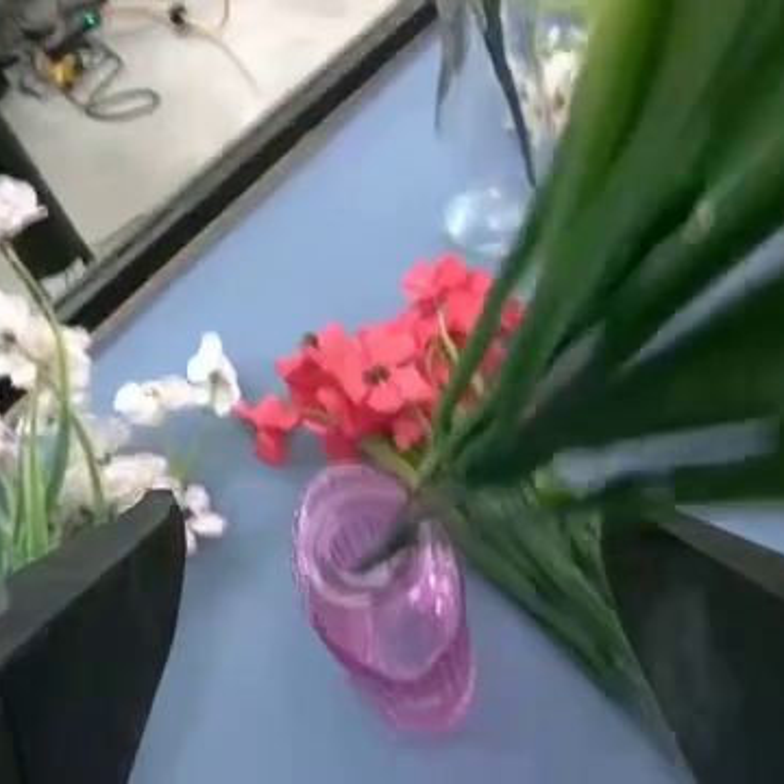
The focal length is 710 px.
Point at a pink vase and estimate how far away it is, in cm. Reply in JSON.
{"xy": [386, 613], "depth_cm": 17.9}
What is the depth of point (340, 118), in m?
0.43
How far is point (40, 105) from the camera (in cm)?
231.0
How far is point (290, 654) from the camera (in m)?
0.25
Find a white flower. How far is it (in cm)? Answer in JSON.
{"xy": [212, 373], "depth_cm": 32.2}
